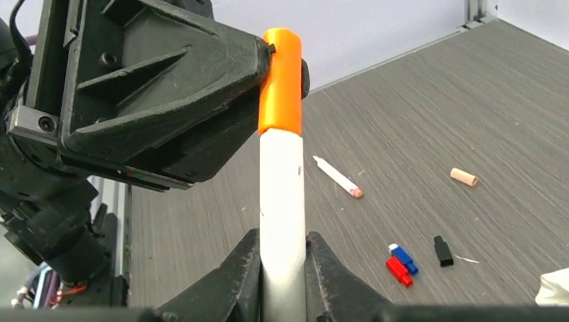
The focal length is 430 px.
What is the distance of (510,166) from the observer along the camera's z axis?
502 millimetres

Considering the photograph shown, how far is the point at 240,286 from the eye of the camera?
0.093 meters

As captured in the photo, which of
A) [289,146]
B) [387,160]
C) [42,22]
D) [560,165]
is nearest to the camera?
[289,146]

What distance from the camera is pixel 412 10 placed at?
0.816 m

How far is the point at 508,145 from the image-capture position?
529mm

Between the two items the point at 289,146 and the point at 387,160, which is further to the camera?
the point at 387,160

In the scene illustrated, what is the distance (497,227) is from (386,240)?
0.383ft

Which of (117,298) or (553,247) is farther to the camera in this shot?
(117,298)

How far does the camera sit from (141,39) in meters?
0.163

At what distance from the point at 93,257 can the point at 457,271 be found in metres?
0.437

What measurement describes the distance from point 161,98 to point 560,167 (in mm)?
489

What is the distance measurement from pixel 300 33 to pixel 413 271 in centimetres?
50.8

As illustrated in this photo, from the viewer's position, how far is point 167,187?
194 mm

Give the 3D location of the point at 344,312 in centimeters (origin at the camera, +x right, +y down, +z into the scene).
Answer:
(1.1, 2.8, 7.7)

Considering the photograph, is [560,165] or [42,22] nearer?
[42,22]

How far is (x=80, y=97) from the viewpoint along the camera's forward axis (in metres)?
0.154

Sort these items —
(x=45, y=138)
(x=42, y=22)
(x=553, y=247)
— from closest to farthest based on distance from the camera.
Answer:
(x=45, y=138), (x=42, y=22), (x=553, y=247)

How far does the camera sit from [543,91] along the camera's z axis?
23.16 inches

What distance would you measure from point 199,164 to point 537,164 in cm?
46.0

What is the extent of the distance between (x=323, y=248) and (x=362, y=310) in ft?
0.146

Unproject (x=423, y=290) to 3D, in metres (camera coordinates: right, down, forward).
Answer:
(0.138, 0.129, 0.412)

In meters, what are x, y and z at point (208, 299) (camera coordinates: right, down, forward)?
(-0.015, 0.028, 0.085)

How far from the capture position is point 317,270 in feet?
0.338
